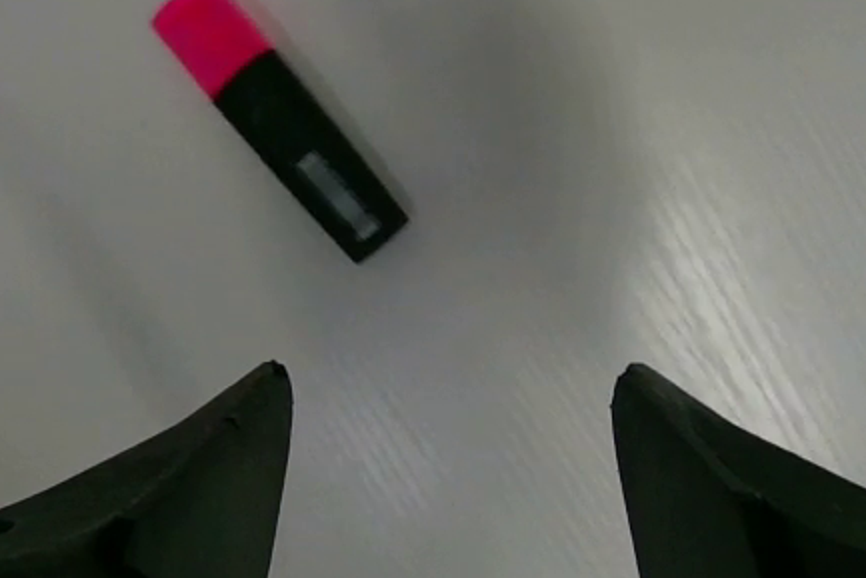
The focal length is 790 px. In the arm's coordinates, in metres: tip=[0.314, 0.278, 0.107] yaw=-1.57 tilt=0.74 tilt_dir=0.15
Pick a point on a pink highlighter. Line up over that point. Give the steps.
Pink highlighter: at (277, 119)
Where the gripper would land: (504, 287)
Error right in the picture ~ -0.073 m
Error up in the picture ~ 0.056 m
Picture right, in the arm's axes = (cos(yaw), sin(yaw)) = (cos(-1.57), sin(-1.57)) = (0.001, -1.000)
Picture up, in the arm's axes = (-sin(yaw), cos(yaw)) = (1.000, 0.001)
Move = error right * picture right + error up * picture up = -0.073 * (0.001, -1.000) + 0.056 * (1.000, 0.001) = (0.056, 0.073) m
New position = tip + move = (0.314, 0.278) + (0.056, 0.073) = (0.370, 0.351) m
Length of the move = sqrt(0.056**2 + 0.073**2) = 0.092 m
Already lined up (within 0.02 m)? 0.092 >= 0.02, so no
